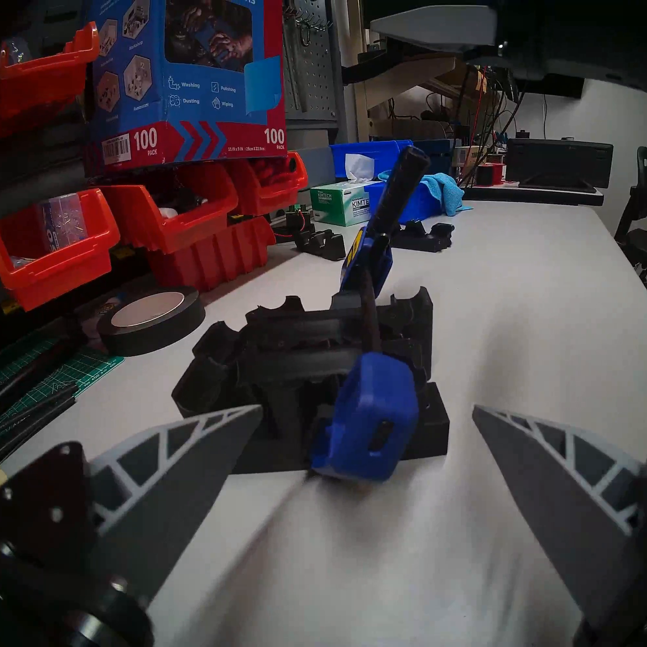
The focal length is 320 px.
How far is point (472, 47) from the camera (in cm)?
16.4
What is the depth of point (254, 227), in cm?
43.7
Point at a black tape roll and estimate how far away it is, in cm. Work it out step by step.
Pixel: (150, 322)
Edge pixels: (102, 340), (200, 302)
Span in the image = √((200 - 102)² + (340 - 302)²) = 105 px
Physical span ≈ 10.3 cm
Distance = focal length · physical span / span in the image = 320 · 10.3 / 105 = 31.4 cm
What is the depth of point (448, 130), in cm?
120.9
